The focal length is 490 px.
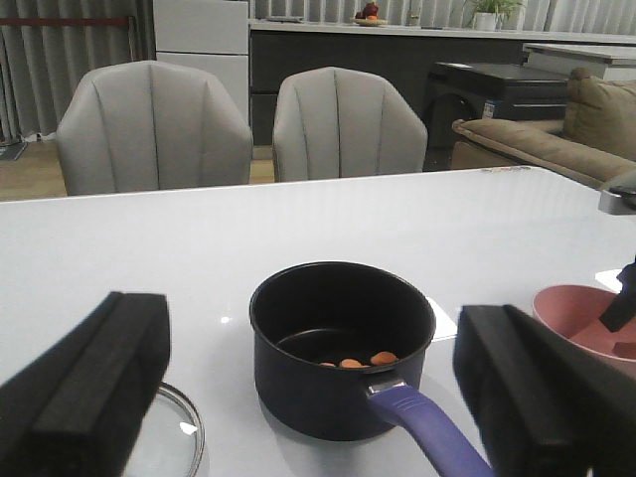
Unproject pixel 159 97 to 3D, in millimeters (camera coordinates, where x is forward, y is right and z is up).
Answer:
(1331, -433, 322)

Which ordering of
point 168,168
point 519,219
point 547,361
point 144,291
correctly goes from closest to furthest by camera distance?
point 547,361 < point 144,291 < point 519,219 < point 168,168

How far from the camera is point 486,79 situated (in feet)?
6.950

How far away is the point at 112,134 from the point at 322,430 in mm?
1095

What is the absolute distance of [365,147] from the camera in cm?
149.4

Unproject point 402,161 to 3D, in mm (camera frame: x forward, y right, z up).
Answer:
(1469, 253, 166)

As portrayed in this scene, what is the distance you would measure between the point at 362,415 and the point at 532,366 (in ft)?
1.069

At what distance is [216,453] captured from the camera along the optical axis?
0.398m

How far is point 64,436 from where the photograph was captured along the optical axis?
7.2 cm

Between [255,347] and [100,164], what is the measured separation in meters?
0.990

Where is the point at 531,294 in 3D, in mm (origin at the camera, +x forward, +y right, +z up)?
(656, 284, -105)

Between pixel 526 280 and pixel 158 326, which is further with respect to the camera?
pixel 526 280

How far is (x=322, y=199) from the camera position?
92.7 centimetres

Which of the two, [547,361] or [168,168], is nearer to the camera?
[547,361]

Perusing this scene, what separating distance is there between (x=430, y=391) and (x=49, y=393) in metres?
0.443

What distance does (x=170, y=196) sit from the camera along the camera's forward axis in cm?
89.5

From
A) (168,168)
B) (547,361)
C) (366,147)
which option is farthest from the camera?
(366,147)

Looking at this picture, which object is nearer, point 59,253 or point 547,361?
point 547,361

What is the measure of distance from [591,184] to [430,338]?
4.260 feet

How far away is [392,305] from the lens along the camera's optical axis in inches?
19.55

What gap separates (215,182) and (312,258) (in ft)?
2.361

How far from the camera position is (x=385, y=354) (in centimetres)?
50.4

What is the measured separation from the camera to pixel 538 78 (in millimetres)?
2070
